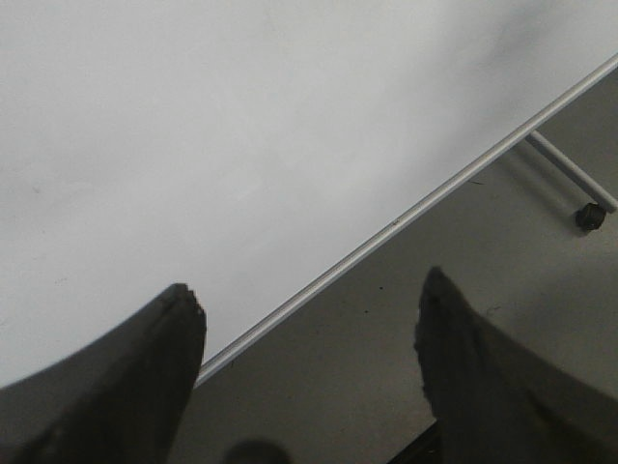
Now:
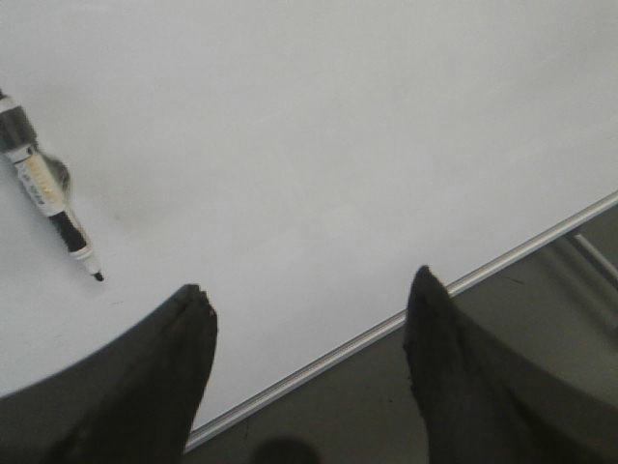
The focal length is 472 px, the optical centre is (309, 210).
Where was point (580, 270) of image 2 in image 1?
[532, 167]
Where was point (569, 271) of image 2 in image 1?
[522, 169]
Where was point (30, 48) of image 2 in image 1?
out of view
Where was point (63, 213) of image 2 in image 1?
out of view
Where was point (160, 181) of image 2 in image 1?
[78, 144]
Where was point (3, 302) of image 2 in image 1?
out of view
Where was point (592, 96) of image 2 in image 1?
out of view
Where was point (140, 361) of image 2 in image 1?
on the gripper
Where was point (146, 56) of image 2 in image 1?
out of view
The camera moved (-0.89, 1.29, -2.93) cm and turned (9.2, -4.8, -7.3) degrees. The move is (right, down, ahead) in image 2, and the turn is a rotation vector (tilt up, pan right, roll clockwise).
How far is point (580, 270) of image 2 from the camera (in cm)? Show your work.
Same point in image 1: (532, 167)
Lens distortion: small
Corrected for the turn = (532, 167) rotated by (-9.2, 4.8, 7.3) degrees = (582, 275)
Disparity in y = 275 - 270 = 5 px, too small to triangulate
Depth by eye ≈ 128.6 cm
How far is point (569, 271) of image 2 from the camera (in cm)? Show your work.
Same point in image 1: (522, 169)
Lens distortion: small
Corrected for the turn = (522, 169) rotated by (-9.2, 4.8, 7.3) degrees = (571, 276)
Disparity in y = 276 - 271 = 5 px, too small to triangulate
Depth by eye ≈ 129.0 cm
